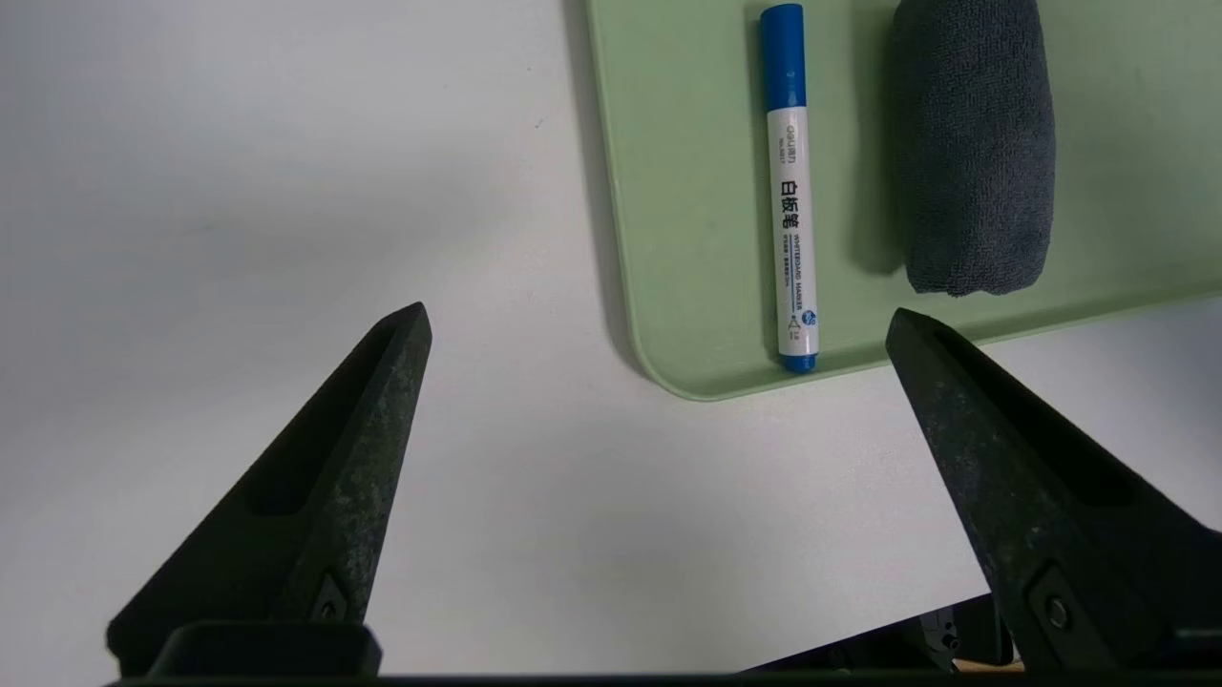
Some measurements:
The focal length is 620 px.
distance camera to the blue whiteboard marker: 23.4 cm
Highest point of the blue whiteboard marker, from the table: 1.8 cm
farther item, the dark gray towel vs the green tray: the green tray
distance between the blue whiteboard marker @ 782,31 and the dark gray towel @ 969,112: 7.6 cm
